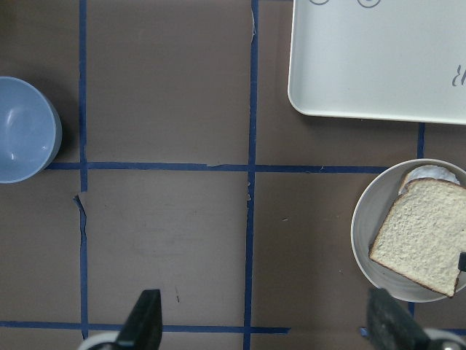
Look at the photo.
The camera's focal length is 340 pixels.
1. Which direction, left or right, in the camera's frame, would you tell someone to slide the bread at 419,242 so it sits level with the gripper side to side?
Left.
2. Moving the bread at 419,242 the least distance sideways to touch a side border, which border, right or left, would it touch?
Right.
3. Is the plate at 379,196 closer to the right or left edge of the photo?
Right.
